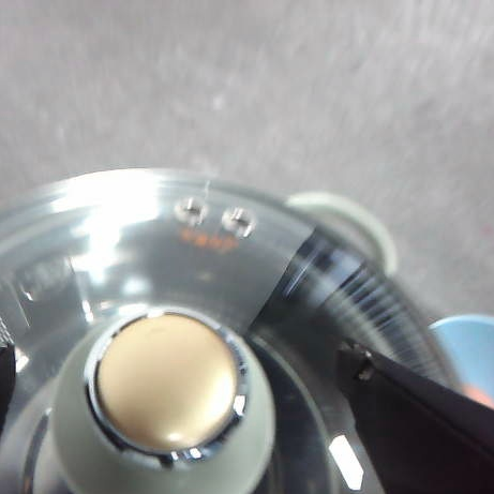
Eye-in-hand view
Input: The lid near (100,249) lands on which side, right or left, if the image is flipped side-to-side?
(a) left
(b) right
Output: (b) right
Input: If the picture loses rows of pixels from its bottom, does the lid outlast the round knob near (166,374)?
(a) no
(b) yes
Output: (b) yes
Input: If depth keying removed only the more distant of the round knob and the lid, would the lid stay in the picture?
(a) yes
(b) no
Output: (b) no
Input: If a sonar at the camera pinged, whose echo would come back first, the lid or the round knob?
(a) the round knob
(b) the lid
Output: (a) the round knob
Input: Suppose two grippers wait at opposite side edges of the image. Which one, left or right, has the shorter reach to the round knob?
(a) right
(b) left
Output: (b) left
